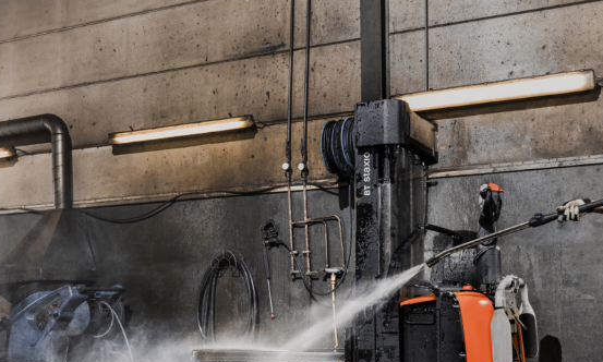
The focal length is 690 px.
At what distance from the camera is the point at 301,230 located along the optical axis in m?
6.61

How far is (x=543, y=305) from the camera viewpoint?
5428 millimetres

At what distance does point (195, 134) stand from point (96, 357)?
92.4 inches

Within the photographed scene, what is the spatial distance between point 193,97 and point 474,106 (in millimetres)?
3038

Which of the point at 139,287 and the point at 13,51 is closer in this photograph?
the point at 139,287

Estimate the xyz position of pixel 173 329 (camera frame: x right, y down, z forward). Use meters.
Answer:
(-1.27, 1.51, 7.14)

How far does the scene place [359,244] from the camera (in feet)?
14.5

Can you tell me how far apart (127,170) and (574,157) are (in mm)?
4711

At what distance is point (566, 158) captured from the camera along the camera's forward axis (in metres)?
5.49

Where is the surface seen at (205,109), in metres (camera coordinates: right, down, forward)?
(-0.97, -0.73, 7.38)

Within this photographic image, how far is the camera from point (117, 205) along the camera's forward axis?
305 inches

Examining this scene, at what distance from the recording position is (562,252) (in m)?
5.40

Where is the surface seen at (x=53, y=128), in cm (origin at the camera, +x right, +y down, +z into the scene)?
(-267, -57, 800)

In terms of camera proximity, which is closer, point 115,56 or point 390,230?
point 390,230

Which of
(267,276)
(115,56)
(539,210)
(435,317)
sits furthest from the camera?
(115,56)

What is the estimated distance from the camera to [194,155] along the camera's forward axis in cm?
737

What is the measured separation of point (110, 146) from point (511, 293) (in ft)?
16.9

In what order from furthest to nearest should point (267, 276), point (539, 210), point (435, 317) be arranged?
point (267, 276) > point (539, 210) > point (435, 317)

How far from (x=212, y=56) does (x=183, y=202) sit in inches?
60.9

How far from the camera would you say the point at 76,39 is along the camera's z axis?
8324mm

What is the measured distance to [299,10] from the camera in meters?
6.97

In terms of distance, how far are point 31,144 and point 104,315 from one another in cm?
250

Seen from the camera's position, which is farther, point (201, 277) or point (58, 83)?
point (58, 83)
